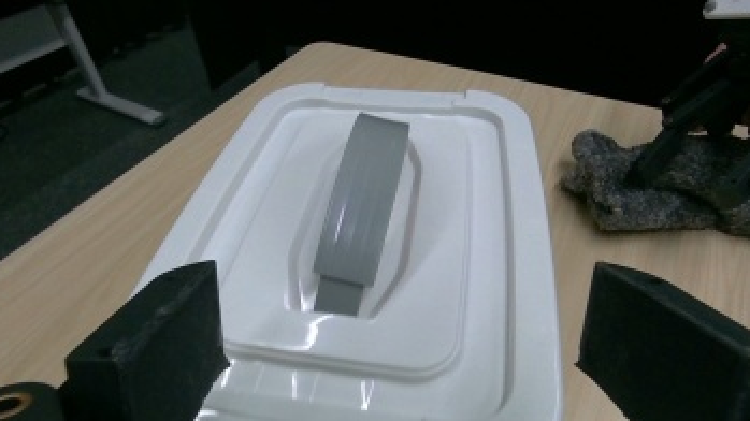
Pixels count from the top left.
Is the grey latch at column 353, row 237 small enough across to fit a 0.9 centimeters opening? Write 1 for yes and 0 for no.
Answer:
0
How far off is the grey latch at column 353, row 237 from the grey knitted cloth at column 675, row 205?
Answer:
Taking depth into account, the grey knitted cloth at column 675, row 205 and the grey latch at column 353, row 237 are 31.9 centimeters apart.
